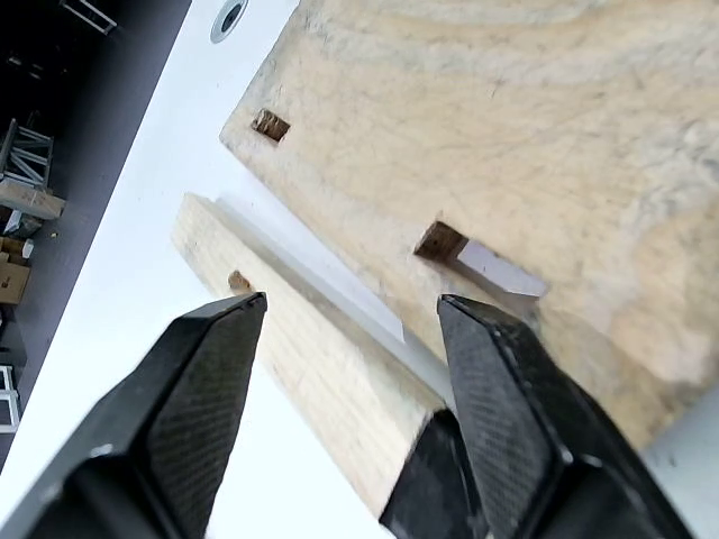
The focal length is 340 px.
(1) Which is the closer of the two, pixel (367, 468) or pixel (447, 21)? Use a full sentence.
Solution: Of pixel (447, 21) and pixel (367, 468), the one nearer the lens is pixel (367, 468).
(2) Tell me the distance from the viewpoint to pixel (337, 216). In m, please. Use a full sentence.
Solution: Measured from the camera, pixel (337, 216) is 0.134m away.
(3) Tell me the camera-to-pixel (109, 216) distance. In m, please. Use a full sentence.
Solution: Measured from the camera, pixel (109, 216) is 0.382m away.
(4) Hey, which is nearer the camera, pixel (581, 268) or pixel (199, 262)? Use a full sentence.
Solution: Depth-wise, of pixel (581, 268) and pixel (199, 262), the nearer is pixel (581, 268).
